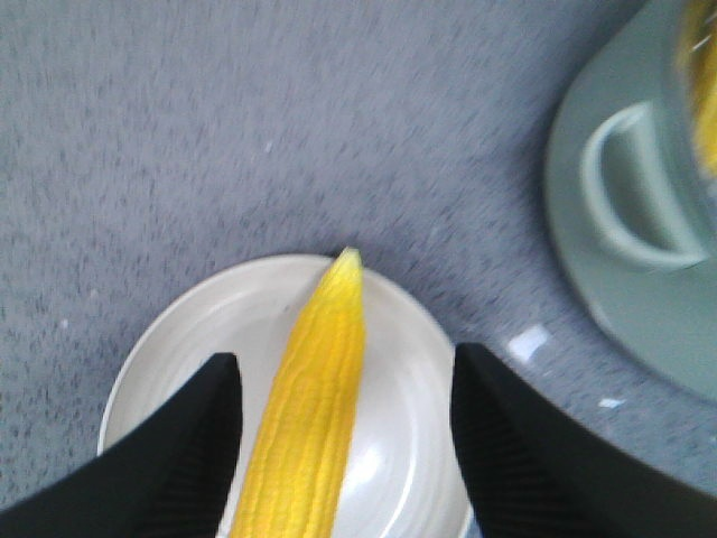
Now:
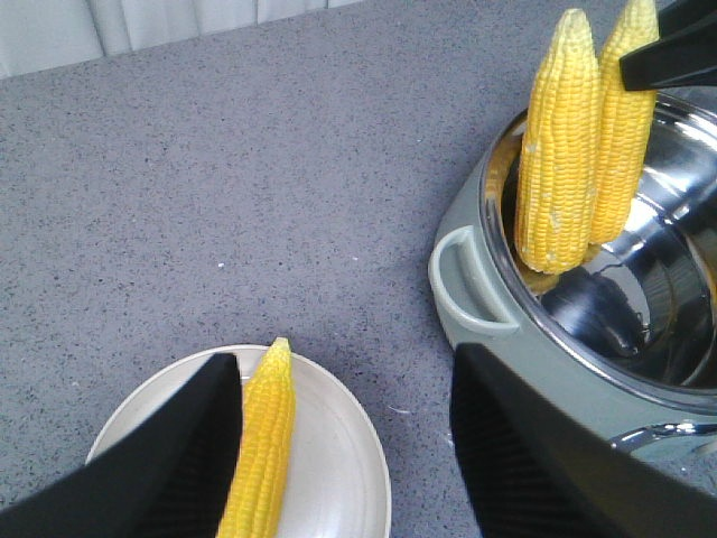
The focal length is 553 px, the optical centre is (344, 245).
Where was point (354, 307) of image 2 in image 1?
[437, 209]
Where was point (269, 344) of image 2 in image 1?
[331, 255]
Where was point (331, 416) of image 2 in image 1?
[406, 347]
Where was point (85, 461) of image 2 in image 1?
[112, 385]
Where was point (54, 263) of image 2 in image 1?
[58, 134]
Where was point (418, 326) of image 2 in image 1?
[516, 237]
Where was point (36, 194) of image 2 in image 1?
[29, 43]
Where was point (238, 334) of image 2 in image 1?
[290, 239]
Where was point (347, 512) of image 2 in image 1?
[424, 460]
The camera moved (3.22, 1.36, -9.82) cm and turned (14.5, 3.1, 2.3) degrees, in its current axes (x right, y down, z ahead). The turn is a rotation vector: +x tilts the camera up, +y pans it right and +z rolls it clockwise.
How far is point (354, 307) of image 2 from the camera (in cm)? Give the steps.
In image 1: (437, 209)
Lens distortion: small
Corrected for the turn = (437, 209) rotated by (-14.5, -3.1, -2.3) degrees = (409, 347)
Parallax in x = 409 - 354 = 55 px
Pixels from centre = 409 - 344 = 65 px
Depth = (focal length * move right - pixels from centre * move ahead) / parallax = (553 * 3.22 - 65 * (-9.82)) / 55 = (1780.66 - (-638.3)) / 55 = 2418.96 / 55 = 44.0 cm
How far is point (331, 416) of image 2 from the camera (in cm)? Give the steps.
In image 1: (406, 347)
Lens distortion: small
Corrected for the turn = (406, 347) rotated by (-14.5, -3.1, -2.3) degrees = (387, 499)
Parallax in y = 499 - 416 = 83 px
Pixels from centre = 499 - 245 = 254 px
Depth = (focal length * move down - pixels from centre * move ahead) / parallax = (553 * 1.36 - 254 * (-9.82)) / 83 = (752.08 - (-2494.28)) / 83 = 3246.36 / 83 = 39.1 cm
